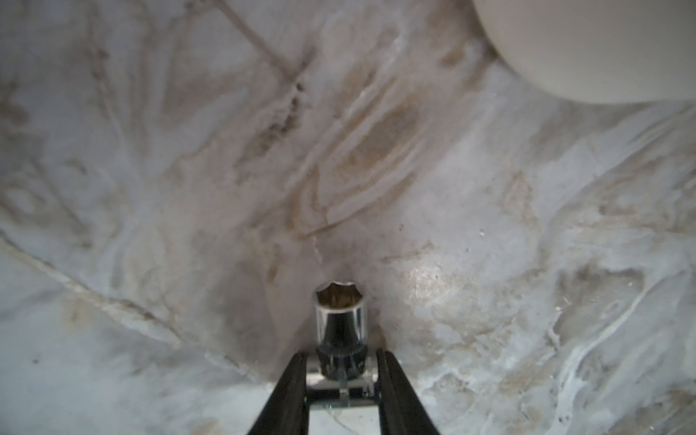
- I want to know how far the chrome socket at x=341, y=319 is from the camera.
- 79 millimetres
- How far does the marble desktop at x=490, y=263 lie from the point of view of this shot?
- 85 millimetres
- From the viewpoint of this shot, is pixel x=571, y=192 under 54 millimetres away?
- No
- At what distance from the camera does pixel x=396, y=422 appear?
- 62 millimetres
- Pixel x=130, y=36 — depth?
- 63 millimetres
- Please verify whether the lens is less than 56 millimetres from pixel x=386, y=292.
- No
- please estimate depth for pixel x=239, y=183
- 75 millimetres
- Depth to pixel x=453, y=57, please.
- 67 millimetres
